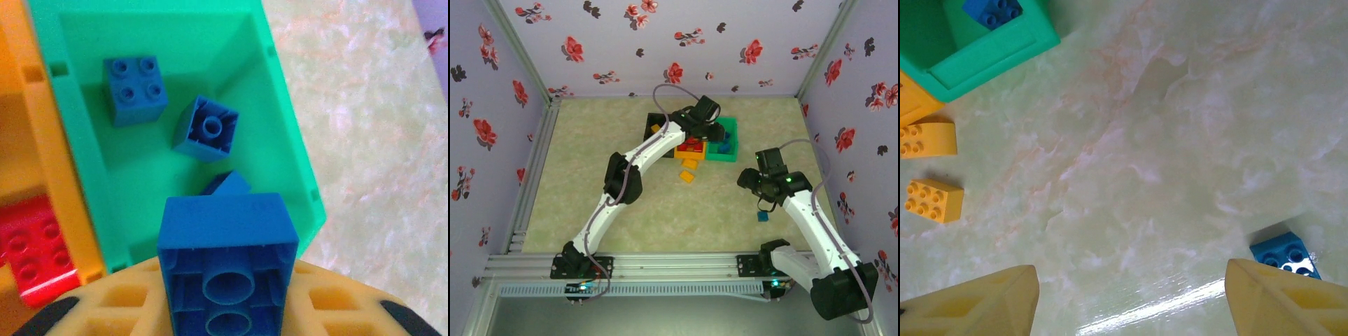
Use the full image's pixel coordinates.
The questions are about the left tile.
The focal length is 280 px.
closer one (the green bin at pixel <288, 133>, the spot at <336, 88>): The green bin at pixel <288, 133>
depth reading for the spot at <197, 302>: 7 centimeters
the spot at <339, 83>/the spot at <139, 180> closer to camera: The spot at <139, 180>
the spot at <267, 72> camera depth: 16 centimeters
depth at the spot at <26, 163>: 17 centimeters
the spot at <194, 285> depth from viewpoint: 7 centimeters
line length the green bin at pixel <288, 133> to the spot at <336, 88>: 17 centimeters
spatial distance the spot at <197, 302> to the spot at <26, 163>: 15 centimeters
